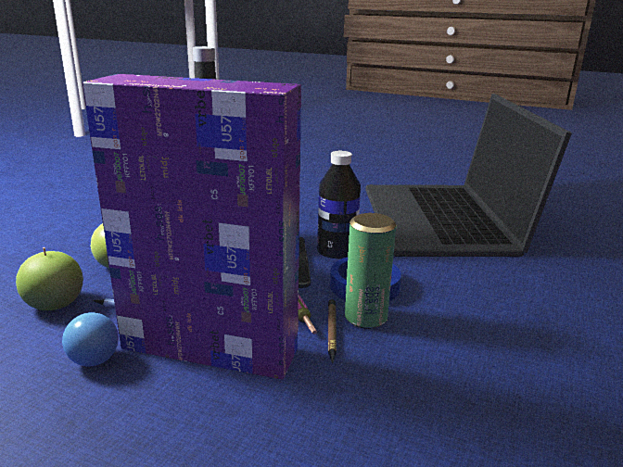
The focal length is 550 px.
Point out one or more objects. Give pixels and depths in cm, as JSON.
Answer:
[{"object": "pen", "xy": [332, 329], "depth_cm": 64.6}, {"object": "ball", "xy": [90, 339], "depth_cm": 55.8}, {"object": "can", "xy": [369, 270], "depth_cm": 62.9}, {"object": "bottle", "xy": [337, 206], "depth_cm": 80.1}]

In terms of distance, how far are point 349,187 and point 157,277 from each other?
336mm

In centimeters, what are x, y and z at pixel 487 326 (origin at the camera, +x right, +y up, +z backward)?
(21.6, -11.5, -67.7)

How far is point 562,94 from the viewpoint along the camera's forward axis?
191.8 cm

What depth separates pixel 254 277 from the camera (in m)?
0.532

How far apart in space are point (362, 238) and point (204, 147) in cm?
21.5

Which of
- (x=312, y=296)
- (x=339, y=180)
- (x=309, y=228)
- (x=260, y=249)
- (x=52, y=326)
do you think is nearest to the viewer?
(x=260, y=249)

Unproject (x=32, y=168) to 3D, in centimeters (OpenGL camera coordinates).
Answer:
(-62.7, 14.7, -121.4)

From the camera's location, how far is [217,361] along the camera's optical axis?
587mm

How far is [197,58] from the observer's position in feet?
2.428

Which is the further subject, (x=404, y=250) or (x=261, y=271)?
(x=404, y=250)

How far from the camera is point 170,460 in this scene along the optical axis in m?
0.474

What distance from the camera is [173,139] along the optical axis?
0.494 metres

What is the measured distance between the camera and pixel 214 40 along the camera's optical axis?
1.504 metres

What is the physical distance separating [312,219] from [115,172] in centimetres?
49.5

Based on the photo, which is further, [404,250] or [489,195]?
[489,195]

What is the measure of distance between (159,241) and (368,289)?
245 millimetres

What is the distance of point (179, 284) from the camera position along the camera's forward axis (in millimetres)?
559
